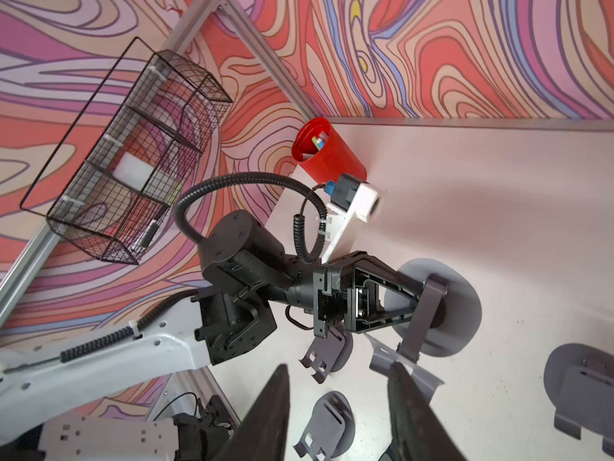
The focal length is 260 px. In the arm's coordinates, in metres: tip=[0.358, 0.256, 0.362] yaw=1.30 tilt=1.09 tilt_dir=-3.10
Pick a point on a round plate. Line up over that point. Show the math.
Round plate: at (447, 338)
Where the gripper would land: (469, 392)
Error right in the picture: about 0.011 m, ignoring height (the point only appears left of the landing spot because of the viewpoint)
Error up in the picture: about 0.037 m
Picture right, in the arm's axes = (cos(yaw), sin(yaw)) = (cos(1.30), sin(1.30)) = (0.267, 0.964)
Picture up, in the arm's axes = (-sin(yaw), cos(yaw)) = (-0.964, 0.267)
Move = error right * picture right + error up * picture up = 0.011 * (0.267, 0.964) + 0.037 * (-0.964, 0.267) = (-0.033, 0.020) m
Target = tip + move = (0.358, 0.256) + (-0.033, 0.020) = (0.325, 0.276) m
Distance to move = sqrt((-0.033)^2 + 0.020^2) = 0.039 m
Already lined up (within 0.02 m)? 0.039 >= 0.02, so no
